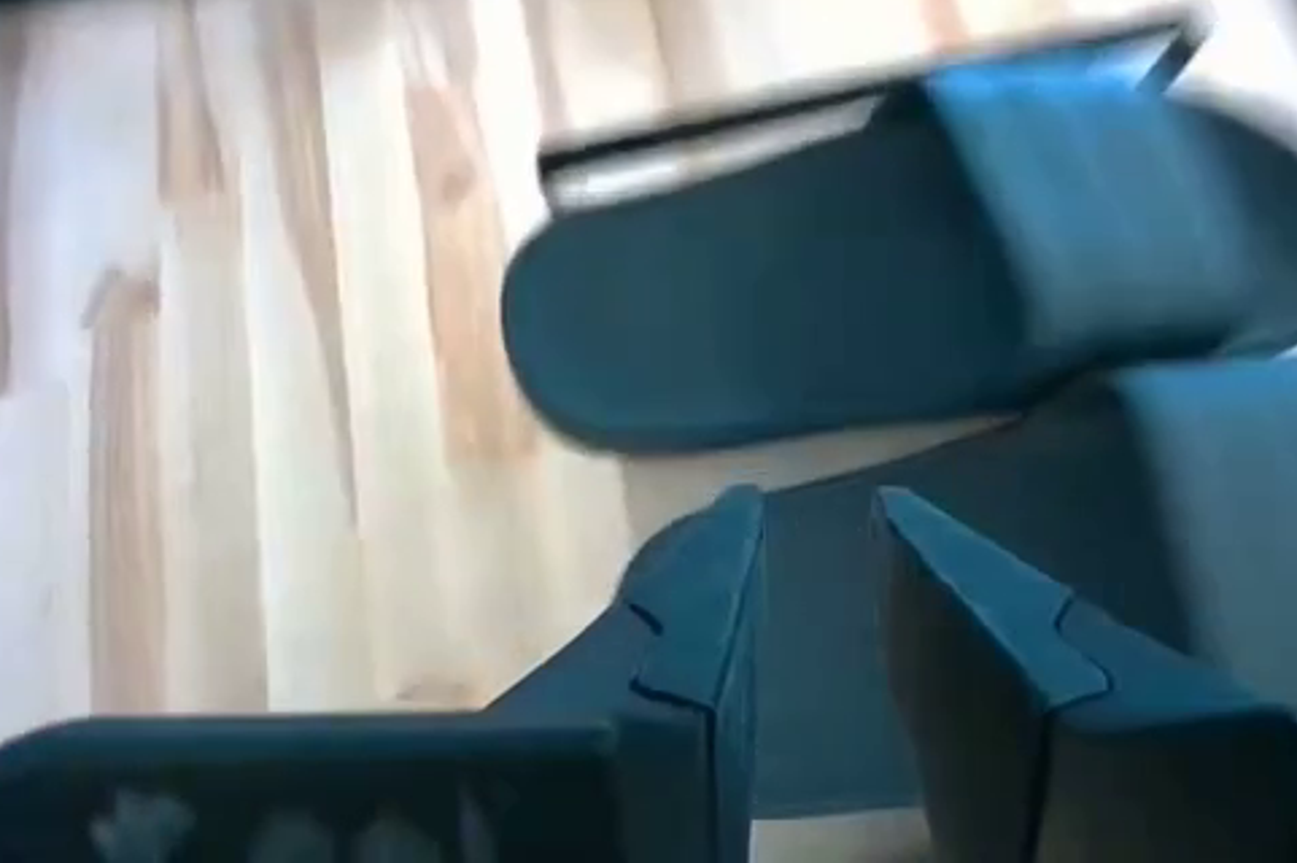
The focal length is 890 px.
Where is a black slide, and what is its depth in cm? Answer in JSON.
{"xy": [1055, 227], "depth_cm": 20.8}
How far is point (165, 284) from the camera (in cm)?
43.5
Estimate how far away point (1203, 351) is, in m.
0.224
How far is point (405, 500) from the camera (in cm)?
40.4
